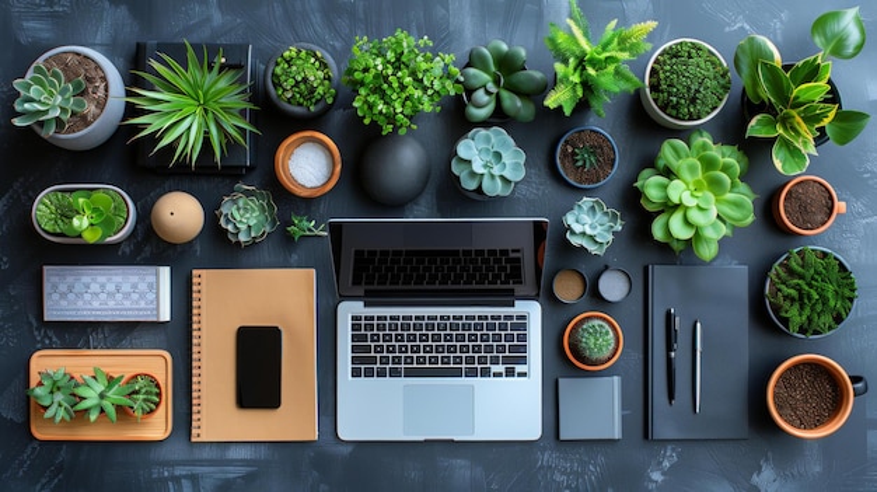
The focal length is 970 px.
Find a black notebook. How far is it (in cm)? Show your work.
Position in the image: (716, 352)
Edges: (699, 267), (699, 438)
Size in the image = 438 - 267 = 171 px
True size ~ 25.8 cm
Distance from the camera = focal length * true size / size in the image = 970 * 25.8 / 171 = 146.4 cm
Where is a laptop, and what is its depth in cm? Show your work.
Position in the image: (440, 328)
Edges: (429, 219), (449, 438)
Size in the image = sqrt((449 - 429)**2 + (438 - 219)**2) = 220 px
True size ~ 32.8 cm
Distance from the camera = focal length * true size / size in the image = 970 * 32.8 / 220 = 144.6 cm
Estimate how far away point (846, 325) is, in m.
1.48
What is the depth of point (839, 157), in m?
1.48
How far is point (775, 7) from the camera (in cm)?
148.0
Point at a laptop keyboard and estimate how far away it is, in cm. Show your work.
Position in the image: (439, 345)
Edges: (350, 346), (526, 345)
Size in the image = sqrt((526 - 350)**2 + (346 - 345)**2) = 176 px
True size ~ 26.2 cm
Distance from the camera = focal length * true size / size in the image = 970 * 26.2 / 176 = 144.4 cm
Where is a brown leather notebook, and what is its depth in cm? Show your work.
Position in the image: (222, 353)
Edges: (251, 440), (254, 269)
Size in the image = sqrt((254 - 251)**2 + (440 - 269)**2) = 171 px
True size ~ 25.7 cm
Distance from the camera = focal length * true size / size in the image = 970 * 25.7 / 171 = 145.8 cm
